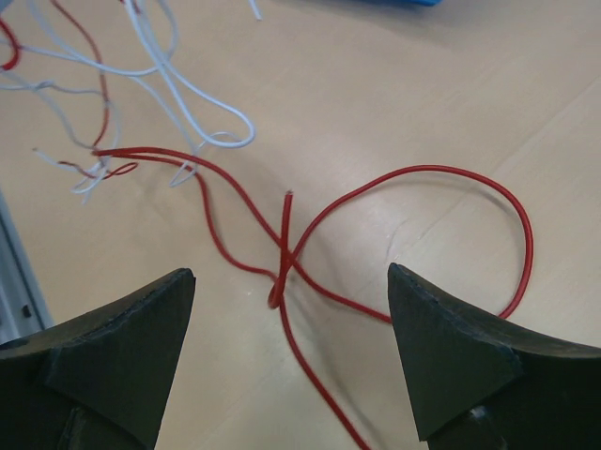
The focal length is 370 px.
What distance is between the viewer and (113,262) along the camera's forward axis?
262mm

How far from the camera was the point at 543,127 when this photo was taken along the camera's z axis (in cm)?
19.6

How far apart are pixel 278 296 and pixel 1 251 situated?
24.4 cm

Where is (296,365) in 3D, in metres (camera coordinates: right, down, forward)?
(-0.003, 0.075, 0.202)

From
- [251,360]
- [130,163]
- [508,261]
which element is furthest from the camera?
[130,163]

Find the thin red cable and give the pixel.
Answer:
[423, 169]

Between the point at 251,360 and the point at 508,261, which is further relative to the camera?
the point at 251,360

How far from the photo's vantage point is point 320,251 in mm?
216

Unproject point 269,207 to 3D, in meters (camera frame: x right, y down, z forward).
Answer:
(-0.021, -0.013, 0.235)

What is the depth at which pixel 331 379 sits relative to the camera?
194mm

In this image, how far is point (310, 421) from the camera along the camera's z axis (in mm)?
192

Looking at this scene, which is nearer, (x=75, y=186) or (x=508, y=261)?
(x=508, y=261)

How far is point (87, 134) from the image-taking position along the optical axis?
30.6cm

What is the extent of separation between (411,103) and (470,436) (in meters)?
0.191

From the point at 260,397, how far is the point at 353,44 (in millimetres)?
229

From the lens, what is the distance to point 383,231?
207mm

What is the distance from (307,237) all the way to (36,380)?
0.167 metres

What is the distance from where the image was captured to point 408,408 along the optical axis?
0.179m
